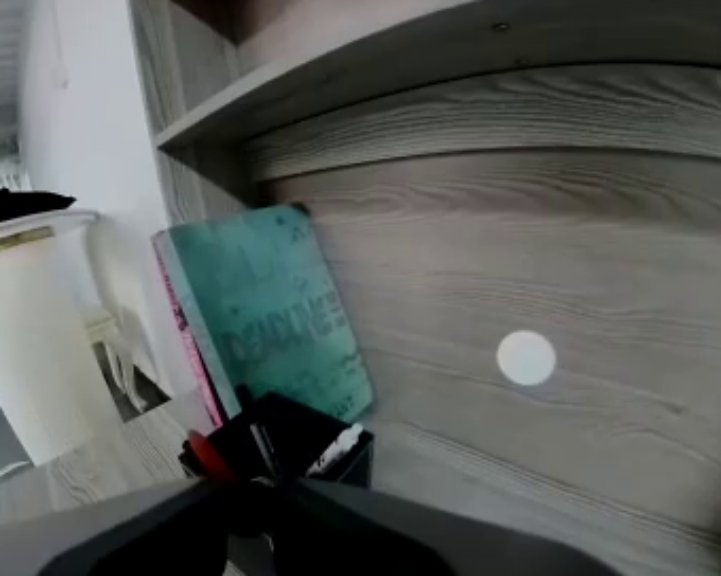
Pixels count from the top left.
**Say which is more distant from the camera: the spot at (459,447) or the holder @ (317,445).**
the spot at (459,447)

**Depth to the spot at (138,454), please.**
about 27.3 centimeters

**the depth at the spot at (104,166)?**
about 71.9 centimeters

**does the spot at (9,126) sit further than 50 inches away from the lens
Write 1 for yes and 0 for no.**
1

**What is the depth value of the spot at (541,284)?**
about 25.4 centimeters

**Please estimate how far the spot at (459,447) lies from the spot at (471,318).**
about 14.0 centimeters

